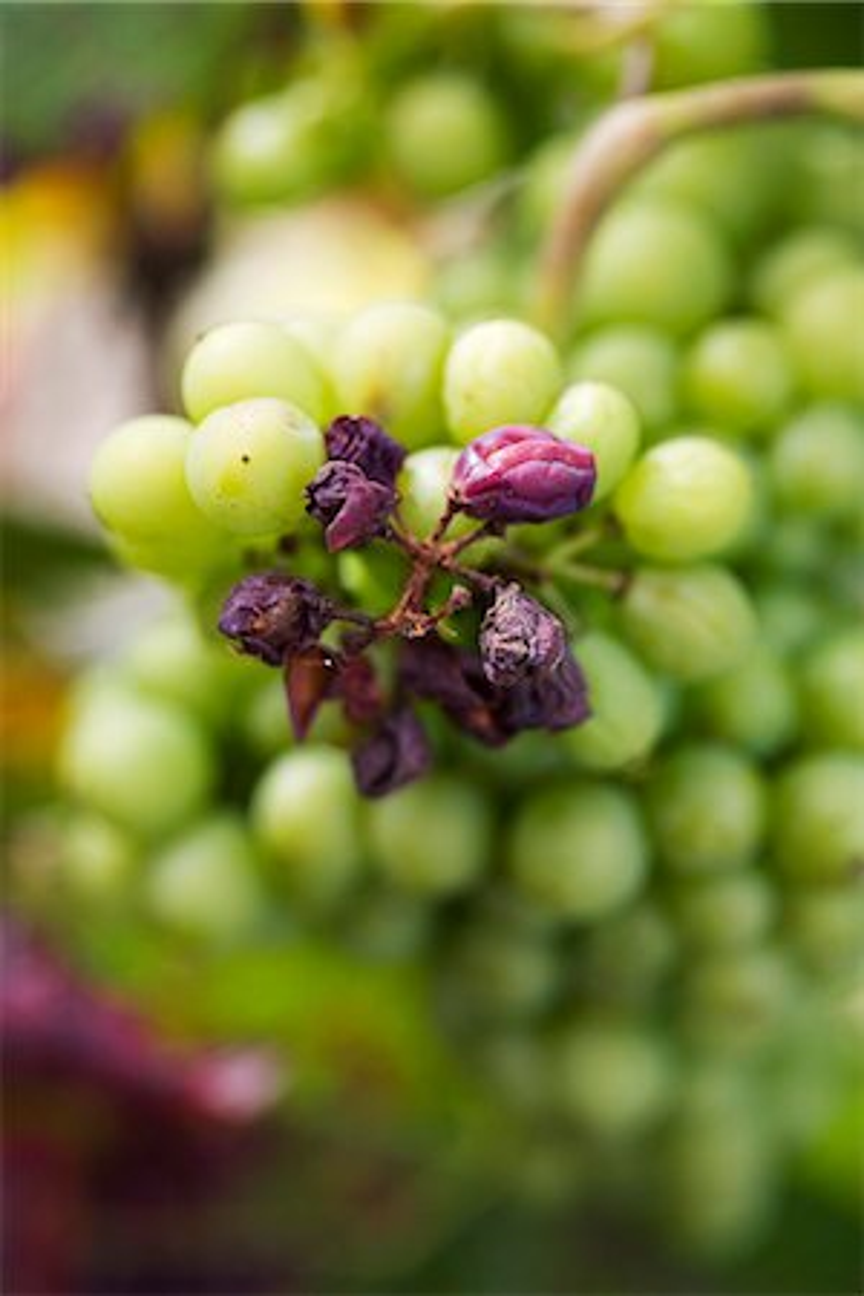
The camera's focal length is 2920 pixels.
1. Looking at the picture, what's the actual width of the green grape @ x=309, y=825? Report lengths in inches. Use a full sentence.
Edge to edge, the green grape @ x=309, y=825 spans 0.4 in.
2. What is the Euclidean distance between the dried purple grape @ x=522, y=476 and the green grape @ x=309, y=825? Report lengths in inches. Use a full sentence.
The green grape @ x=309, y=825 lies at a distance from the dried purple grape @ x=522, y=476 of about 2.8 in.
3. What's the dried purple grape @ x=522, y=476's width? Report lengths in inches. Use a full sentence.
The true width of the dried purple grape @ x=522, y=476 is 0.3 in.
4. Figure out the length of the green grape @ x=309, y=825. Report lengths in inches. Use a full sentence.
Lengthwise, the green grape @ x=309, y=825 comes in at around 0.7 in.
